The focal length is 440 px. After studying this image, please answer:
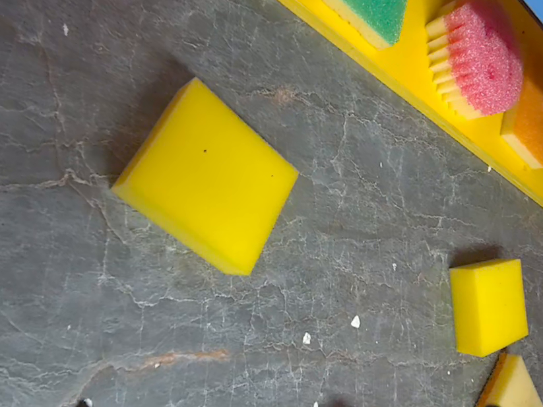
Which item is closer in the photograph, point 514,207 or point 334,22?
point 334,22

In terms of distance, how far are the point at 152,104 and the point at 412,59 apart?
0.785ft

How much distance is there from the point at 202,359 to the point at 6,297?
0.109 m

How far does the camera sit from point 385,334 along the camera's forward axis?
1.183ft

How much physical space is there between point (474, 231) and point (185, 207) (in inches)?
12.66

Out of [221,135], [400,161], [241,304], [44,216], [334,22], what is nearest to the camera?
[44,216]

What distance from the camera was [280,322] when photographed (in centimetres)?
30.3

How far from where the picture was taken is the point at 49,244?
228 millimetres

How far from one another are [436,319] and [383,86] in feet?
0.653

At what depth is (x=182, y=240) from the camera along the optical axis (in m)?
0.256

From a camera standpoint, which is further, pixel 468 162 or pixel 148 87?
pixel 468 162

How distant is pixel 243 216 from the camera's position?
10.14 inches

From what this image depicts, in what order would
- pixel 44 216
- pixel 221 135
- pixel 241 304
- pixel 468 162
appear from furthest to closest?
pixel 468 162 → pixel 241 304 → pixel 221 135 → pixel 44 216

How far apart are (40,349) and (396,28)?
313 mm

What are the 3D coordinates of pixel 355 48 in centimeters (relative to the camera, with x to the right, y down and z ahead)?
(6.8, -11.6, 34.8)

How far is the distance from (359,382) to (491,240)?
0.720 feet

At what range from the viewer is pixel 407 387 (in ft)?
1.214

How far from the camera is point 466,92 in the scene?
1.271 feet

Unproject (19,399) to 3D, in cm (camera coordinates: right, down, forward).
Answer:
(-11.8, 8.5, 21.8)

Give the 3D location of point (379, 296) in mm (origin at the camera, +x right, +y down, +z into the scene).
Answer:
(87, 69, 360)

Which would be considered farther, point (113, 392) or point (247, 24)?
point (247, 24)

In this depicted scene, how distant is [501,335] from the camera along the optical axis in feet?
1.338

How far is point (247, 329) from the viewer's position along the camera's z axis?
289mm
